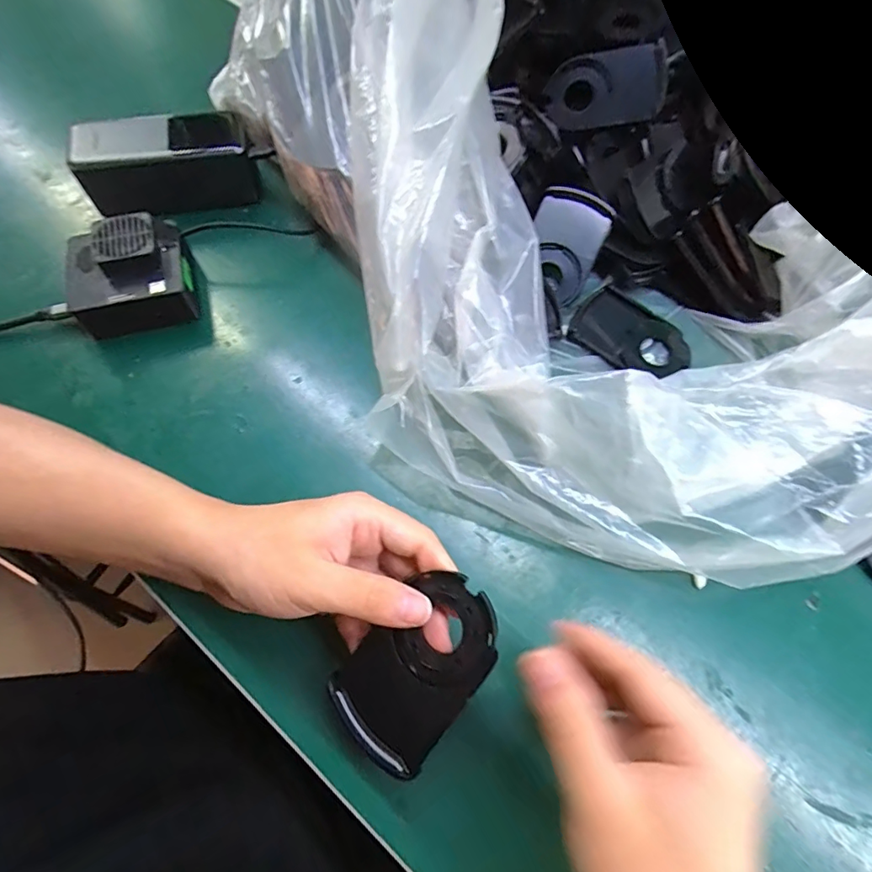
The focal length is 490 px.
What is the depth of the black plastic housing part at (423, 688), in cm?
23.4
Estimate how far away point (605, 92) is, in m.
0.400
